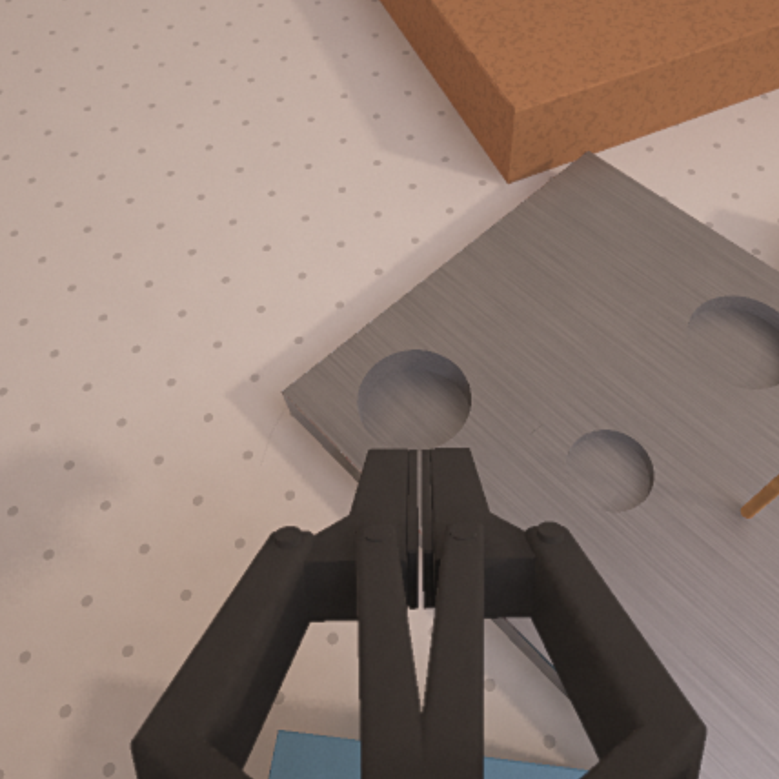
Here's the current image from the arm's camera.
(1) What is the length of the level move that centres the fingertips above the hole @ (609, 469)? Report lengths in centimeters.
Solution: About 6 cm
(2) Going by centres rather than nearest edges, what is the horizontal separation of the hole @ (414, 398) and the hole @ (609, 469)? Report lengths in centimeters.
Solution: About 7 cm
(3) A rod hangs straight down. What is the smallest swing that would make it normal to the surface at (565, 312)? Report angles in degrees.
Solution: About 0°
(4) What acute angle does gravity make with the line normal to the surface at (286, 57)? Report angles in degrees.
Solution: About 0°
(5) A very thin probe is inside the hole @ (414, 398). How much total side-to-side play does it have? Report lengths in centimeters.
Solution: About 4 cm
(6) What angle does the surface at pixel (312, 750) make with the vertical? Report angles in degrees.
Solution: About 90°
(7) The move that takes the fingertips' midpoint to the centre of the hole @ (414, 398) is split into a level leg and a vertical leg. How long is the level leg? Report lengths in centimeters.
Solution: About 5 cm
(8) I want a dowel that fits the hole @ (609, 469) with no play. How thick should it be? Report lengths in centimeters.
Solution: About 3 cm
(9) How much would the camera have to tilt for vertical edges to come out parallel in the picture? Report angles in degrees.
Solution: About 61°
